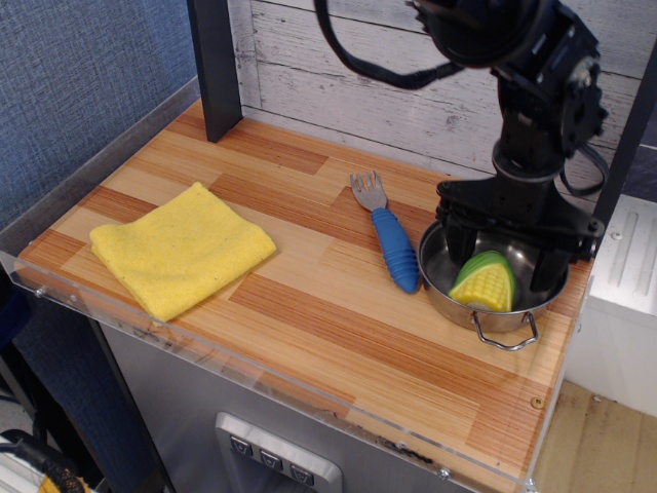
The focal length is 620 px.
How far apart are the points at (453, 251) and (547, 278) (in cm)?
6.4
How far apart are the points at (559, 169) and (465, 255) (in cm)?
10.7
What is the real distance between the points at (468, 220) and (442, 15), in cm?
21.2
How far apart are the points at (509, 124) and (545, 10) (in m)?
0.111
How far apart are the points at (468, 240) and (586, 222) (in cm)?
8.0
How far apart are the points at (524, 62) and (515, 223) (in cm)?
13.9
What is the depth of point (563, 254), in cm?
38.5
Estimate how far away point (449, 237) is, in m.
0.420
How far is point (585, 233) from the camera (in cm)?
37.3
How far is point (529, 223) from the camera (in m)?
0.381
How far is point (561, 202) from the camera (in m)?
0.389
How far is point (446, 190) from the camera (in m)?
0.405
